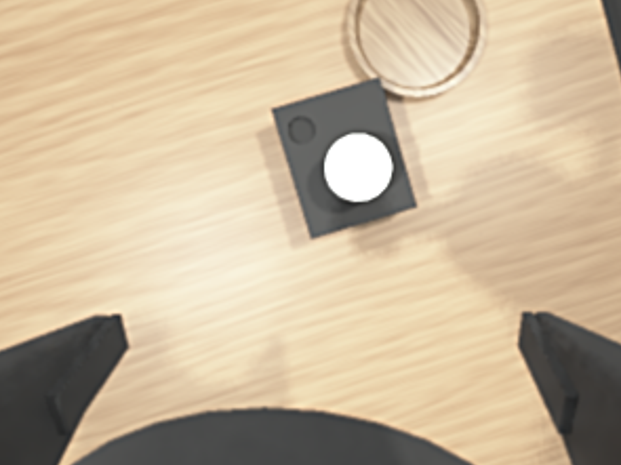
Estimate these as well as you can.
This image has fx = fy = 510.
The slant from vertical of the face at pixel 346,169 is 90°.
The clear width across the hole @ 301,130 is 0.7 inches.
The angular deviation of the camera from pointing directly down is 3°.
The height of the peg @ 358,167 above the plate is 1.6 inches.
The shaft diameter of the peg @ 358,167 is 1.4 inches.
